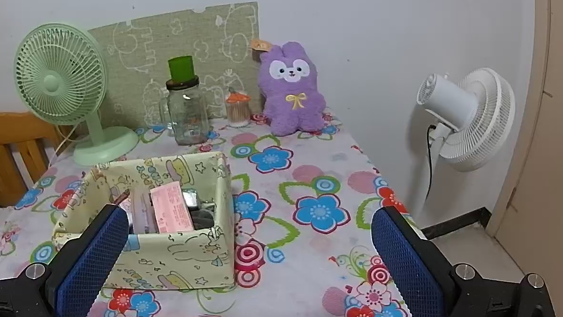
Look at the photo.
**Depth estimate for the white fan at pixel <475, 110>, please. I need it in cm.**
I'd say 57.8 centimetres.

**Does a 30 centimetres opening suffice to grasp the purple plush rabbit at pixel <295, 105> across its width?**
yes

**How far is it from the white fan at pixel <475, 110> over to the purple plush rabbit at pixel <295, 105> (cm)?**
Around 47.3 centimetres.

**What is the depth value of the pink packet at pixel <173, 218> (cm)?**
Depth: 30.9 centimetres.

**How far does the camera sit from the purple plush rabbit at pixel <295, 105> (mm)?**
607 millimetres or so.

